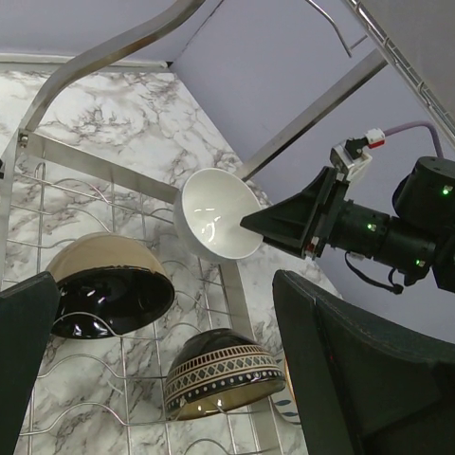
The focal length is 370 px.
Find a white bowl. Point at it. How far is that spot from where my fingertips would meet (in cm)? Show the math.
Where the fingertips would meet: pixel (164, 278), depth ≈ 14.9 cm
White bowl: pixel (213, 201), depth ≈ 44.2 cm
Forward = object depth - fingertip depth = 44.2 - 14.9 = 29.3 cm
Right of the fingertips ≈ 4.4 cm
Down from the fingertips ≈ -5.5 cm
Straight-line distance = sqrt(forward^2 + right^2 + down^2) = sqrt(29.3^2 + 4.4^2 + (-5.5)^2) = 30.1 cm
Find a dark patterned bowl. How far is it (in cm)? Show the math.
Pixel: (222, 372)
Opposite edges: (165, 384), (272, 357)
Apparent size = sqrt((272 - 165)^2 + (384 - 357)^2) = 110 px
Physical size ≈ 9.7 cm
Distance = focal length * physical size / apparent size = 370 * 9.7 / 110 = 32.6 cm
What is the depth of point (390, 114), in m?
0.691
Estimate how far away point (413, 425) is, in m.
0.063
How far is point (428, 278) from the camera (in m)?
0.749
